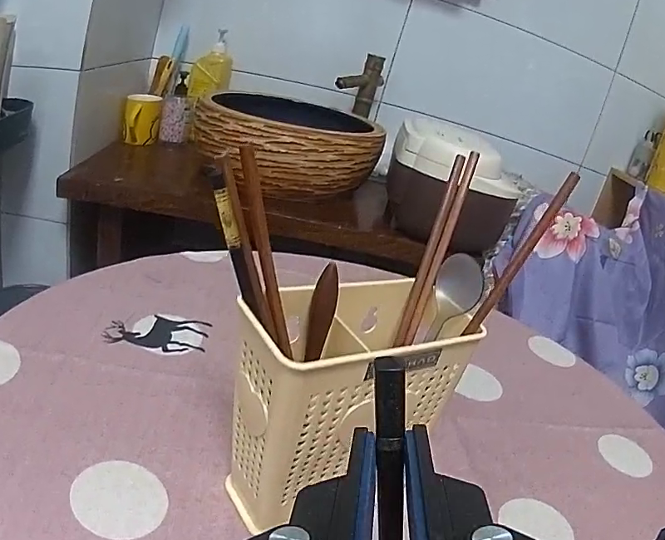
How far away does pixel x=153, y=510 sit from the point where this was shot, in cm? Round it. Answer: 30 cm
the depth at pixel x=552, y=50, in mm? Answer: 1164 mm
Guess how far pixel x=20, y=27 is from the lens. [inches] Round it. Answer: 29 in
